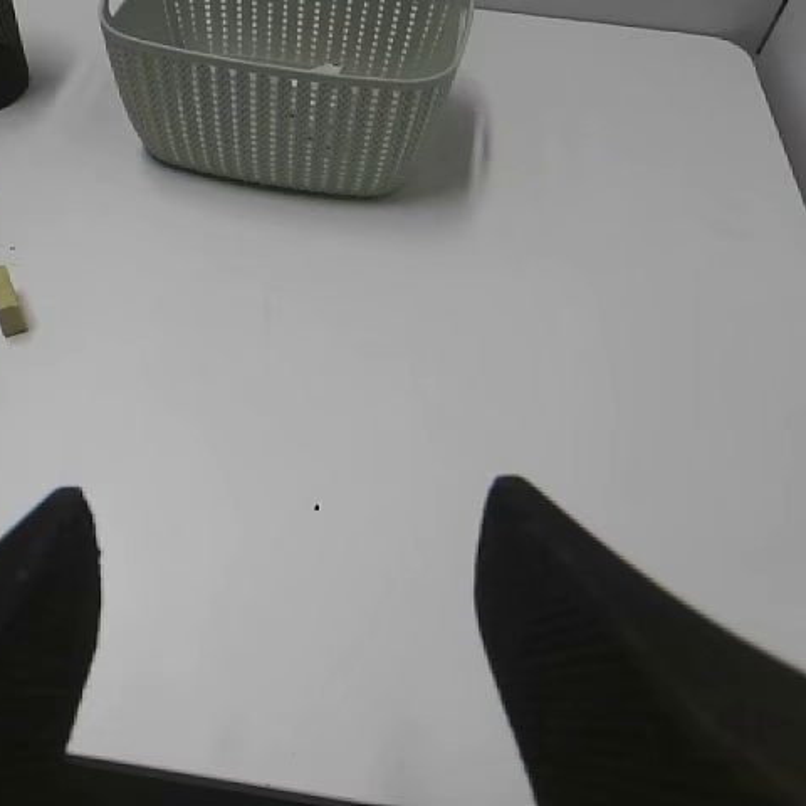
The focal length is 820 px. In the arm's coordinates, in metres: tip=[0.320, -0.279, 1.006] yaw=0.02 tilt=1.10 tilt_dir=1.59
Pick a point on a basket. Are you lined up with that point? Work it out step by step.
Basket: at (289, 93)
Spot straight below the gripper: below the picture
Error right in the picture ≈ 0.006 m
Error up in the picture ≈ 0.336 m
Picture right, in the arm's axes = (cos(yaw), sin(yaw)) = (cos(0.02), sin(0.02)) = (1.000, 0.020)
Picture up, in the arm's axes = (-sin(yaw), cos(yaw)) = (-0.020, 1.000)
Move = error right · picture right + error up · picture up = 0.006 · (1.000, 0.020) + 0.336 · (-0.020, 1.000) = (-0.001, 0.336) m
New position = tip + move = (0.320, -0.279) + (-0.001, 0.336) = (0.319, 0.057) m
Distance to move = √((-0.001)² + 0.336²) = 0.336 m
Lined up (within 0.02 m)? 0.336 ≥ 0.02, so no
